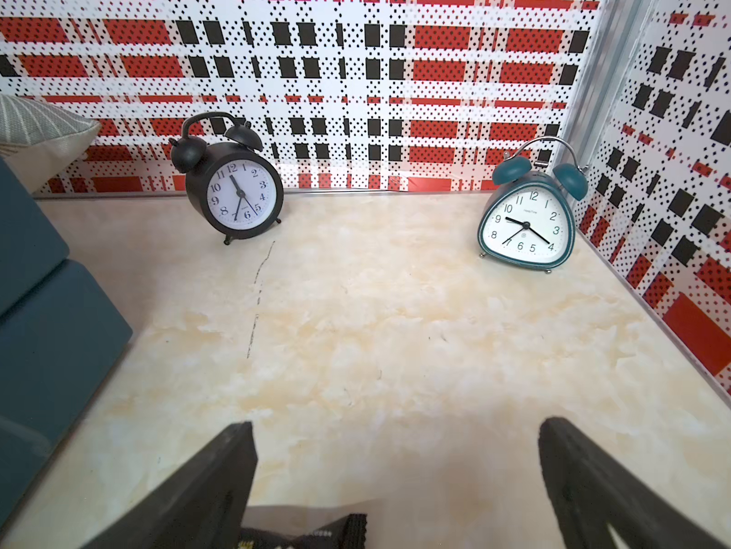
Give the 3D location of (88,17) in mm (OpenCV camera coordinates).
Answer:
(-316, -275, 379)

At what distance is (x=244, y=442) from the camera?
0.315ft

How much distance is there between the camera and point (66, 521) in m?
0.18

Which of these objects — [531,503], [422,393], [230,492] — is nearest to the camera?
[230,492]

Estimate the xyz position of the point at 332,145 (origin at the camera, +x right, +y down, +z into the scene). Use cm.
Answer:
(-4.7, -18.0, 46.2)

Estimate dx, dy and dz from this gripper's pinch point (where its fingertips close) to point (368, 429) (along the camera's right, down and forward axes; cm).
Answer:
(-0.7, 4.5, 10.7)

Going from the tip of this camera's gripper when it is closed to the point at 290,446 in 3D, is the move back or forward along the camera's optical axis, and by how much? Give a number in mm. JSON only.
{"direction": "forward", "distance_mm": 103}

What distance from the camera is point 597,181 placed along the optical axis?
0.40 meters

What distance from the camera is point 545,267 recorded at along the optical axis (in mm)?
283

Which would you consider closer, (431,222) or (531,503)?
(531,503)

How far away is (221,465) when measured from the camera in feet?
0.27

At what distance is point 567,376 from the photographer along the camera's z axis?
21.9 cm

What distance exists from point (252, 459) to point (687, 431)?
264 mm

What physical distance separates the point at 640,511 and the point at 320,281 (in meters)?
0.27

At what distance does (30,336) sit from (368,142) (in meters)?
0.39

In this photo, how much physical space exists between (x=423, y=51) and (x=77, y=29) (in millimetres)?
409

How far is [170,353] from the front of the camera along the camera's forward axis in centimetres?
25.6

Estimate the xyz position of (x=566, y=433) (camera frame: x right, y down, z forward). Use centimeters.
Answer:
(5.6, 4.1, 8.1)

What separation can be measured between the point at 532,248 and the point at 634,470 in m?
0.17

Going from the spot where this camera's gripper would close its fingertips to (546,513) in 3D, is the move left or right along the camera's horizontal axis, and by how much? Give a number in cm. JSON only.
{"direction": "right", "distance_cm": 9.0}

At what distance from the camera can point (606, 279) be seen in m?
0.28

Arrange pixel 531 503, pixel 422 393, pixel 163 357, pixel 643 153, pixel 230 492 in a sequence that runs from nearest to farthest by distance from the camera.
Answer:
pixel 230 492 < pixel 531 503 < pixel 422 393 < pixel 163 357 < pixel 643 153

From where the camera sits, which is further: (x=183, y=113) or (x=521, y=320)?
(x=183, y=113)

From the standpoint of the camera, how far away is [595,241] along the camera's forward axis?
404 millimetres

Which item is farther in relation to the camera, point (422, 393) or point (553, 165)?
point (553, 165)

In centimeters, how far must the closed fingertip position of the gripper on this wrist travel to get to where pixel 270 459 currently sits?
13.1

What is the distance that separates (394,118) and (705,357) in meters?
0.43
